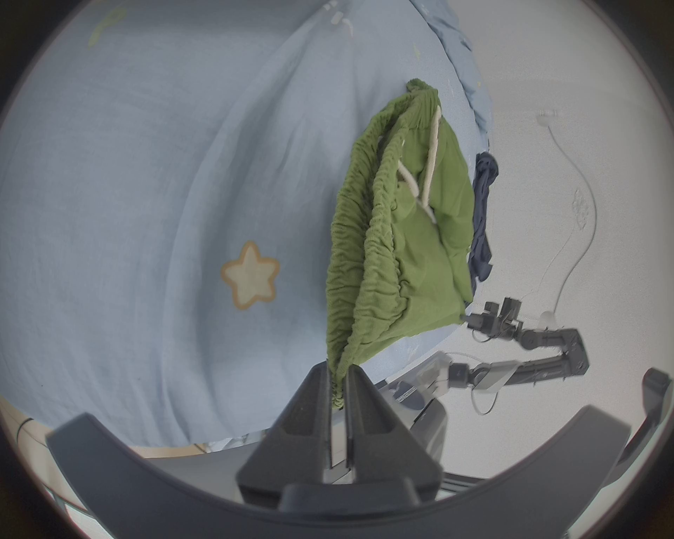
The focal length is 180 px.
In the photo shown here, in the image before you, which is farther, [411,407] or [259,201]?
[411,407]

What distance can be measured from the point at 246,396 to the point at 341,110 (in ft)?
0.735

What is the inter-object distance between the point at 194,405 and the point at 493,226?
1.215 metres

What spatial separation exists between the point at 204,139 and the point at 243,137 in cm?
2.0

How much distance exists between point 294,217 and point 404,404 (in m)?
0.326

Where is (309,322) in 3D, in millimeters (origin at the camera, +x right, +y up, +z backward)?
(-21, -40, -132)

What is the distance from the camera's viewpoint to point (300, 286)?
0.402 feet

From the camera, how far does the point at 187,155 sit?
61mm

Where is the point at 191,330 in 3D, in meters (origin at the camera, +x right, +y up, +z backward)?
(-0.076, -0.031, -0.076)

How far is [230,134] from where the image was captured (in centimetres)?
7.1

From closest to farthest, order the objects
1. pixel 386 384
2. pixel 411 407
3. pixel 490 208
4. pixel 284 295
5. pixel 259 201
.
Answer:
1. pixel 259 201
2. pixel 284 295
3. pixel 411 407
4. pixel 386 384
5. pixel 490 208

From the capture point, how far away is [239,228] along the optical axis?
88 millimetres

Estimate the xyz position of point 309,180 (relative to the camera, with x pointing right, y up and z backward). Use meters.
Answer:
(-0.018, 0.059, -0.112)

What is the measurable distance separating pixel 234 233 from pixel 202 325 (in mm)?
52

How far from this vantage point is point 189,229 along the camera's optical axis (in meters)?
0.069

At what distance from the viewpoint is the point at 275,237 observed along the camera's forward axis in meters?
0.104

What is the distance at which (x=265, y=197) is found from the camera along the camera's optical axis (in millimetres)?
95

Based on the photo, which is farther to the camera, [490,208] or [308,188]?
[490,208]

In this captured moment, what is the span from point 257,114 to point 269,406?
0.199 metres

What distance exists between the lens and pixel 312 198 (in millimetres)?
117

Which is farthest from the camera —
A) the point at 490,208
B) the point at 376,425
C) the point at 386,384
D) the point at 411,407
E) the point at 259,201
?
the point at 490,208

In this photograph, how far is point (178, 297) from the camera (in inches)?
2.74
